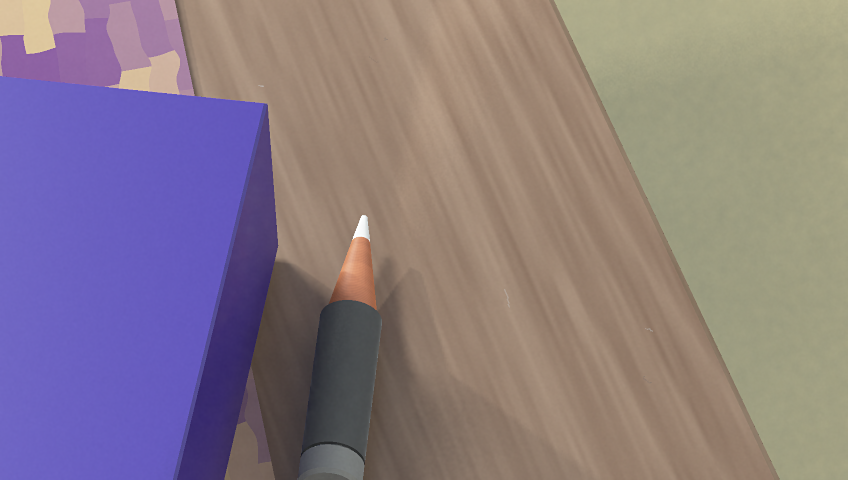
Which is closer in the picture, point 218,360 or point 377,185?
point 218,360

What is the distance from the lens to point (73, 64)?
102.4 cm

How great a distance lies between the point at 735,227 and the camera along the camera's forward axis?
7.249 ft

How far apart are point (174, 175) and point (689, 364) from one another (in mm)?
148

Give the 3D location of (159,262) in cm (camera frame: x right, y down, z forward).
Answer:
(-6.6, 0.6, 90.0)

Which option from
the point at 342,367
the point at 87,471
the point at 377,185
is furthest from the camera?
the point at 377,185

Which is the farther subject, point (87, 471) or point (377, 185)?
point (377, 185)

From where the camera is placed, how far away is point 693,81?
228.7cm

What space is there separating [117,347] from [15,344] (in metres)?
0.025

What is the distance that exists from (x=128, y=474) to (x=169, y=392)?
26 mm

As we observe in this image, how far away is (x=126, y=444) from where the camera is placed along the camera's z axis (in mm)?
864

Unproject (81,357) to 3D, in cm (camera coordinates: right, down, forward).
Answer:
(-8.4, 2.9, 88.1)

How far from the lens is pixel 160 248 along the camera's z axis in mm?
903

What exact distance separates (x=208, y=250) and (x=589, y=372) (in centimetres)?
11.5

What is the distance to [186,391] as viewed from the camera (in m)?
0.874

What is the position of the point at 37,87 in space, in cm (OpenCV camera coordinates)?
(-10.1, -4.0, 93.8)

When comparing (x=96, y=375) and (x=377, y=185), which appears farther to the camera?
(x=377, y=185)

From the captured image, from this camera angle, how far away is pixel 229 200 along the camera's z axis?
912mm

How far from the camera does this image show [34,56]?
40.41 inches

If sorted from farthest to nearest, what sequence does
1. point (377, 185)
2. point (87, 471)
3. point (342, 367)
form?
point (377, 185)
point (342, 367)
point (87, 471)

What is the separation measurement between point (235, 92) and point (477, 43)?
71 millimetres

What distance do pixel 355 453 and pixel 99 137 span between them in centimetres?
10.5

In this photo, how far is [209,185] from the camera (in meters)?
0.916
